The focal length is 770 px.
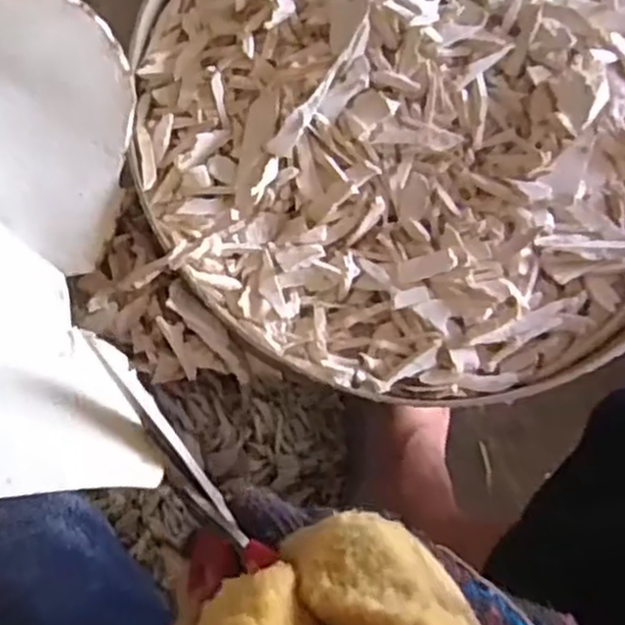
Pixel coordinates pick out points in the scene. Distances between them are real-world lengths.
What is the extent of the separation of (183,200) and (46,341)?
0.14 metres

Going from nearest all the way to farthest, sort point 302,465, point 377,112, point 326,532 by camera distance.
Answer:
point 326,532 < point 377,112 < point 302,465

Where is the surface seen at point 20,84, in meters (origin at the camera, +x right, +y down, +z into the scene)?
(-0.138, -0.108, 0.342)

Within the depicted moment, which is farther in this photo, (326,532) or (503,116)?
(503,116)

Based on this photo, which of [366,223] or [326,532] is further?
[366,223]

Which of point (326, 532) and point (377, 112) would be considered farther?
point (377, 112)

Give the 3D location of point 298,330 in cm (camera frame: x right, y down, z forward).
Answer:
(-0.8, 0.8, 39.1)

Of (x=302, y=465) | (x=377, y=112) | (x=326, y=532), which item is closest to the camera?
(x=326, y=532)

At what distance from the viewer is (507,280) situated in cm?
39.6

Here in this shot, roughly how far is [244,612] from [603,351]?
235mm

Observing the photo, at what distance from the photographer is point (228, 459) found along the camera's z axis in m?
0.72

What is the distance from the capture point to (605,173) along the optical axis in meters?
0.40

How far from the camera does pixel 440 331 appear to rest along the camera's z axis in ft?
1.26

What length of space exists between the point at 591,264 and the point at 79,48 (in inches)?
10.65

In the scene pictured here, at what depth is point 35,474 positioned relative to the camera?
255 millimetres

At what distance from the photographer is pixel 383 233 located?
397 mm

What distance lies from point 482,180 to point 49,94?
0.22 metres

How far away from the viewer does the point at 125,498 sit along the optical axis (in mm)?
719

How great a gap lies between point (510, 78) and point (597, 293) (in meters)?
0.12

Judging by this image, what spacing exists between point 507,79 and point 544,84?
0.02 m

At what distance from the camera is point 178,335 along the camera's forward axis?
371 mm

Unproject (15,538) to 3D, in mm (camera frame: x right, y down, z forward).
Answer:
(-187, 140, 479)

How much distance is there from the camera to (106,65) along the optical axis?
350 mm
